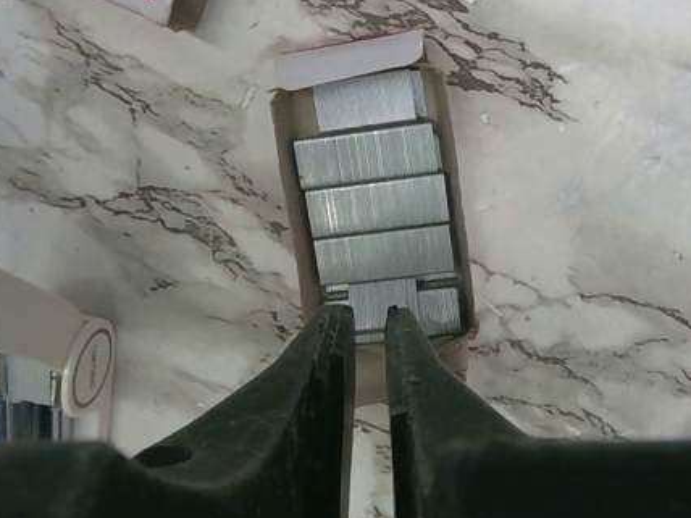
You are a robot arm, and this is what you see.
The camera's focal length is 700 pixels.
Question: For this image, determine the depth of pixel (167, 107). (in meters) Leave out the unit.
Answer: 0.180

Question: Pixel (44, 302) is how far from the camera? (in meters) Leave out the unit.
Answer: 0.161

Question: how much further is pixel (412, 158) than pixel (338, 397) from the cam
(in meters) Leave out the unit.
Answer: 0.052

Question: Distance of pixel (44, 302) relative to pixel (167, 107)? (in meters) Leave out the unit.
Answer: 0.056

